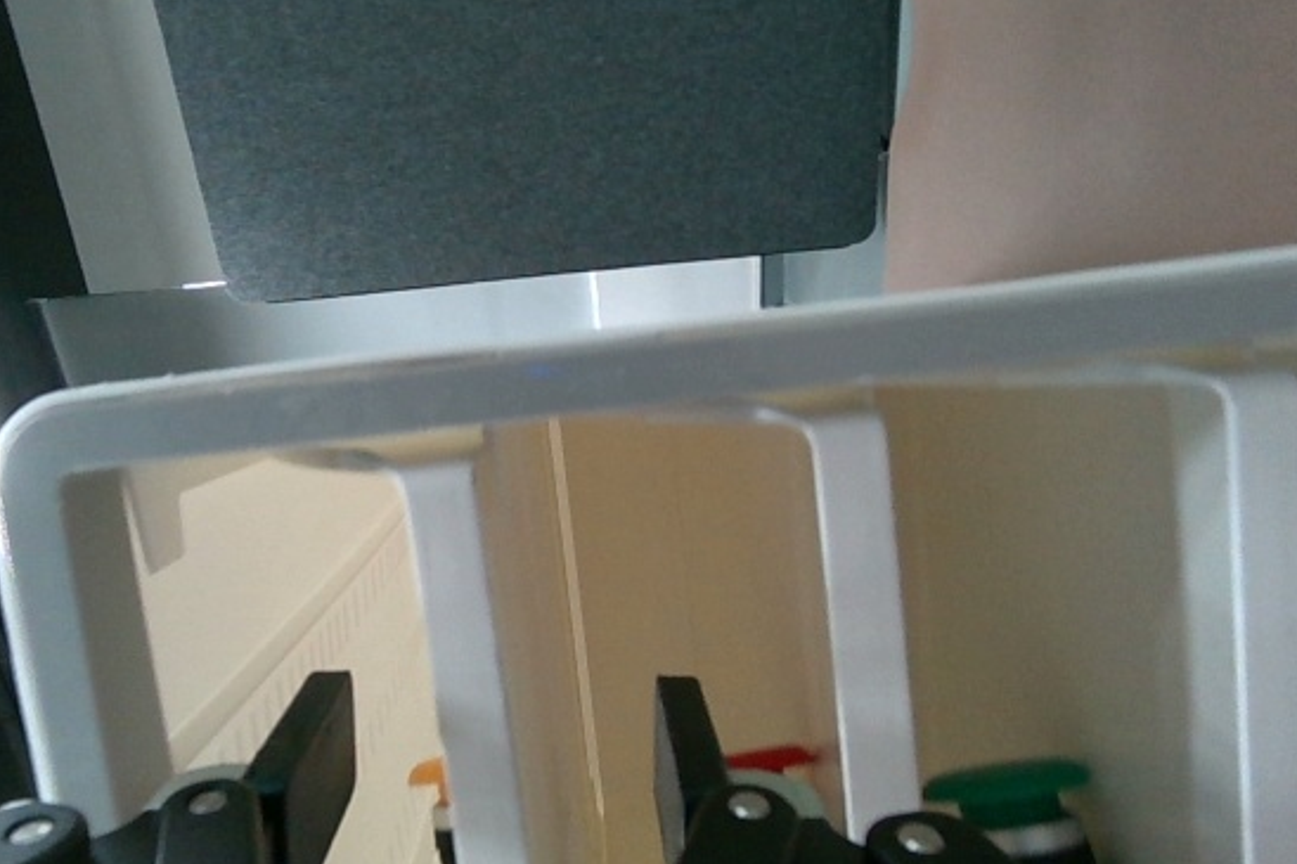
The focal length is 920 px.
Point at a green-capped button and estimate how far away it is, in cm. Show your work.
Position in the image: (1004, 796)
Endpoints: (1004, 762), (1012, 826)
Span in pixels = √((1012 − 1004)² + (826 − 762)²) = 64 px
Real span ≈ 1.5 cm
Depth = focal length × real span ÷ span in pixels = 920 × 1.5 ÷ 64 = 21.6 cm
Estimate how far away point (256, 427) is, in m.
0.141
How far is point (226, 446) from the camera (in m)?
0.141
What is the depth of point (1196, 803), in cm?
17.8
